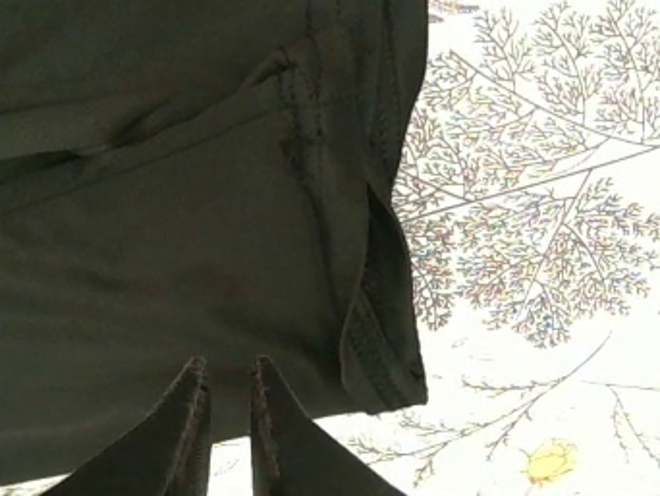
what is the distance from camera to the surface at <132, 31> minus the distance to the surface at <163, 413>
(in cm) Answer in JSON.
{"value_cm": 8.6}
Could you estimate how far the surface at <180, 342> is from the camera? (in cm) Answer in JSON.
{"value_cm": 23.5}
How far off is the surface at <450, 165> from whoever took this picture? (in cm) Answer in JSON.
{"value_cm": 22.5}
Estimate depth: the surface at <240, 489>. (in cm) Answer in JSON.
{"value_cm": 26.9}
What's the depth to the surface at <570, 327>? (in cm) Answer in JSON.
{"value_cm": 25.1}
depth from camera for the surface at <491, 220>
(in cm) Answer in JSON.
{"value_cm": 23.3}
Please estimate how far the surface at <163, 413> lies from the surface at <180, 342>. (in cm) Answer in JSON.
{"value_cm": 12.2}
